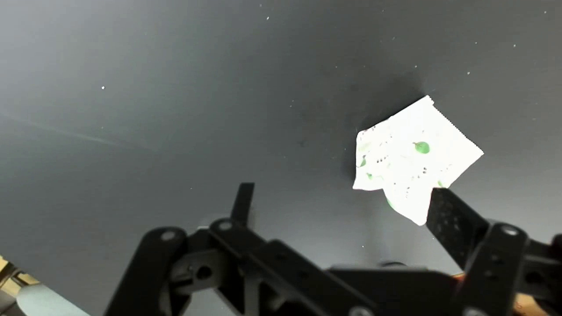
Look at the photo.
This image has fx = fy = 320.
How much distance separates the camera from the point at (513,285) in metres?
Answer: 0.082 meters
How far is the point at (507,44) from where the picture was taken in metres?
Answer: 0.326 meters
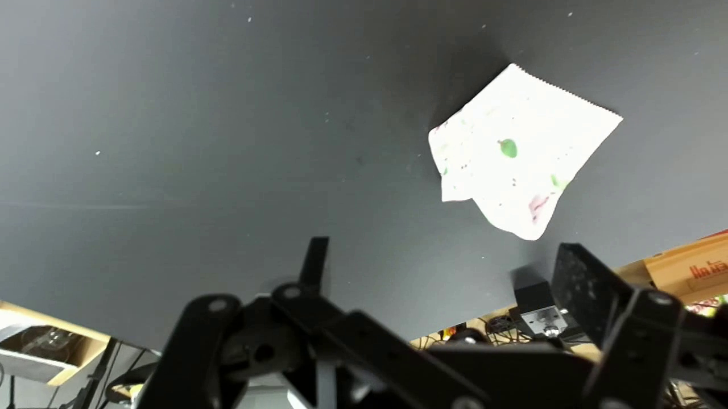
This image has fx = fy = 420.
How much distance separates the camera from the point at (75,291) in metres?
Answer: 0.561 meters
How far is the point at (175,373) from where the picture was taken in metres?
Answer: 0.085 meters
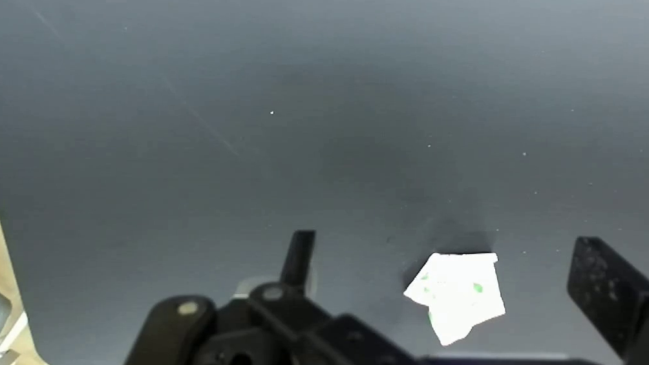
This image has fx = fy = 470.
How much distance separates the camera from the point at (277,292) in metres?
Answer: 0.116 meters
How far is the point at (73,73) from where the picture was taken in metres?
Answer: 0.598 meters
